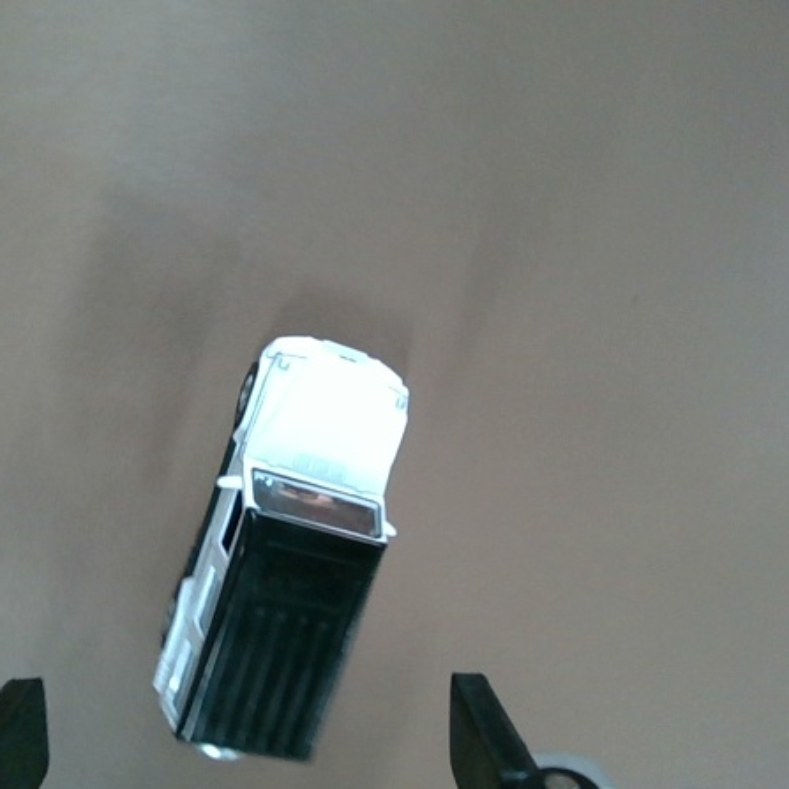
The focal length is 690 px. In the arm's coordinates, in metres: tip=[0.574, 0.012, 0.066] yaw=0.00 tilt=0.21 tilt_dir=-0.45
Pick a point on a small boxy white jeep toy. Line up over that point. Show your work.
Small boxy white jeep toy: at (286, 556)
Going straight down, the gripper lands at: (241, 644)
Error right in the image ~ 0.013 m
Error up in the image ~ 0.024 m
Image right, in the arm's axes = (cos(yaw), sin(yaw)) = (cos(0.00), sin(0.00)) = (1.000, 0.000)
Image up, in the arm's axes = (-sin(yaw), cos(yaw)) = (0.000, 1.000)
Move = error right * image right + error up * image up = 0.013 * (1.000, 0.000) + 0.024 * (0.000, 1.000) = (0.013, 0.024) m
Goal = tip + move = (0.574, 0.012) + (0.013, 0.024) = (0.587, 0.036) m
Length of the move = sqrt(0.013**2 + 0.024**2) = 0.027 m
Lined up already (within 0.02 m)? 0.027 >= 0.02, so no
